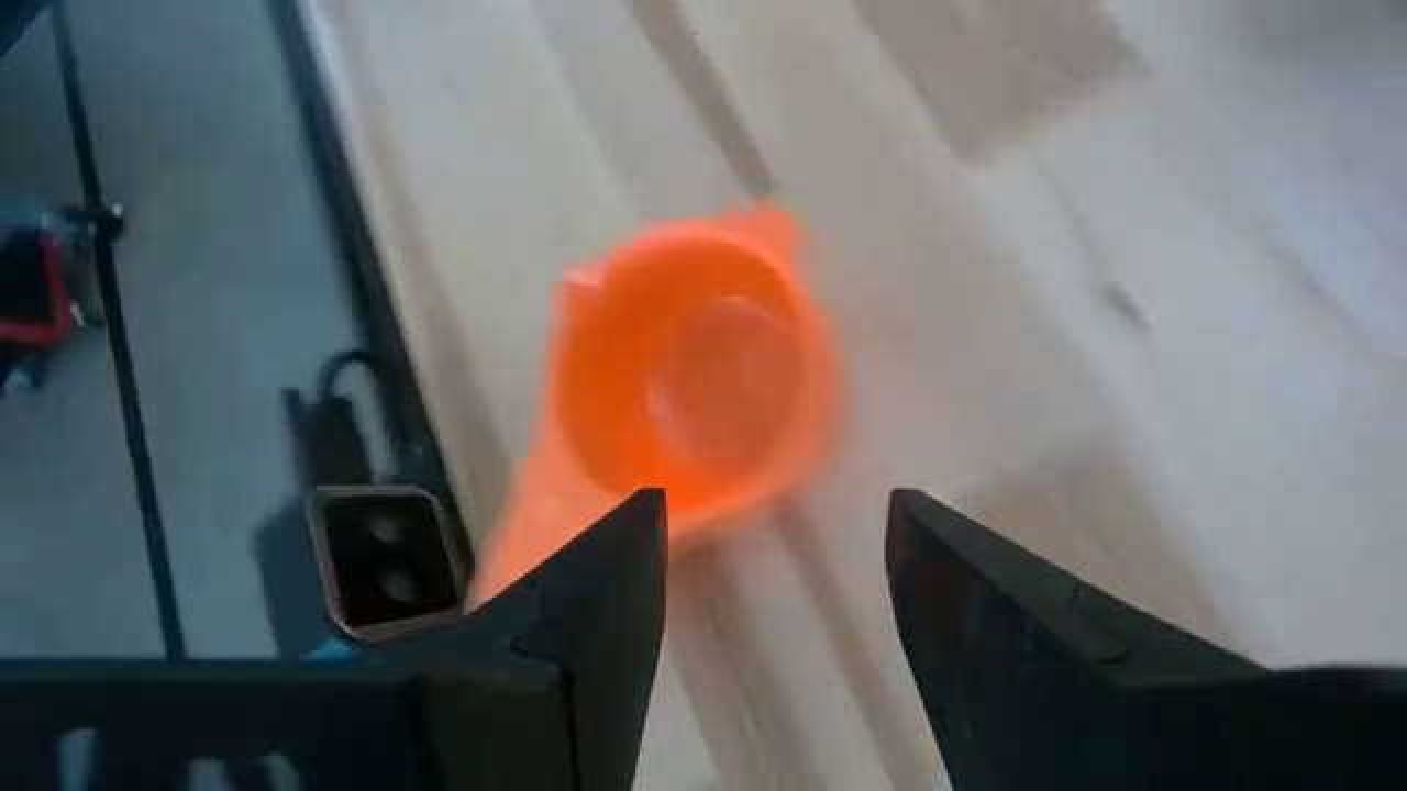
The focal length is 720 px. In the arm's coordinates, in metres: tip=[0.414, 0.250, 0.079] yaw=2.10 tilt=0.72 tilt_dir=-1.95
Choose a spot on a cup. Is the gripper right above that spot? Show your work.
Cup: at (693, 385)
Where the gripper would land: (902, 526)
Error right in the picture ≈ -0.053 m
Error up in the picture ≈ 0.039 m
Picture right, in the arm's axes = (cos(yaw), sin(yaw)) = (cos(2.10), sin(2.10)) = (-0.505, 0.863)
Picture up, in the arm's axes = (-sin(yaw), cos(yaw)) = (-0.863, -0.505)
Move = error right * picture right + error up * picture up = -0.053 * (-0.505, 0.863) + 0.039 * (-0.863, -0.505) = (-0.007, -0.065) m
New position = tip + move = (0.414, 0.250) + (-0.007, -0.065) = (0.407, 0.185) m
Length of the move = sqrt((-0.007)^2 + (-0.065)^2) = 0.065 m
Lined up (within 0.02 m)? 0.065 >= 0.02, so no
